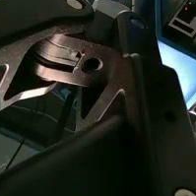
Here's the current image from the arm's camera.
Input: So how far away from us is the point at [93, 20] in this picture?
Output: I'd estimate 0.114 meters.
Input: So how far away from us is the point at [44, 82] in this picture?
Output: I'd estimate 0.115 meters.
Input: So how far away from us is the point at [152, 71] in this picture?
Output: I'd estimate 0.097 meters.
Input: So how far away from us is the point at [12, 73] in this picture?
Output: I'd estimate 0.101 meters.
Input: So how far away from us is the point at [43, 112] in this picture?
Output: I'd estimate 1.766 meters.
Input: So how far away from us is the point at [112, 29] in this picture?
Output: I'd estimate 0.118 meters.
